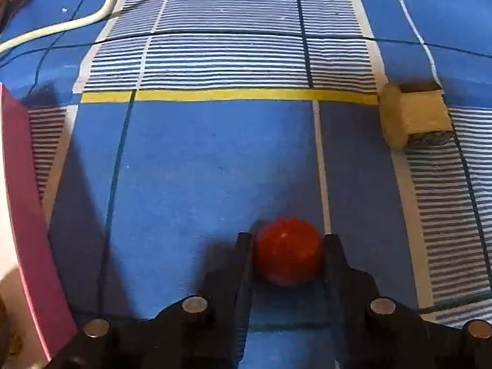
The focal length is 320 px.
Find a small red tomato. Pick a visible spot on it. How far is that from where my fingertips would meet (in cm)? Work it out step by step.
Where the fingertips would meet: at (286, 242), depth ≈ 13.1 cm
Small red tomato: at (287, 246), depth ≈ 10.6 cm
Forward = object depth − fingertip depth = 10.6 − 13.1 = -2.5 cm
Right of the fingertips ≈ 0.0 cm
Down from the fingertips ≈ -0.5 cm
Distance = √(forward² + right² + down²) = √((-2.5)² + 0.0² + (-0.5)²) = 2.5 cm
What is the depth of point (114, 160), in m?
0.140
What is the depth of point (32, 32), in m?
0.174
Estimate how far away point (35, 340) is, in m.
0.072
